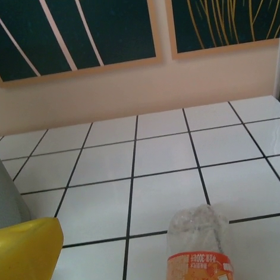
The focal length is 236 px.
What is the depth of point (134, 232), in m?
0.271
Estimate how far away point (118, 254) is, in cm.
25.2
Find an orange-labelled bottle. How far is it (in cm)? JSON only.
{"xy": [198, 247], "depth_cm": 18.9}
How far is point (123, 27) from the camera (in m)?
0.430
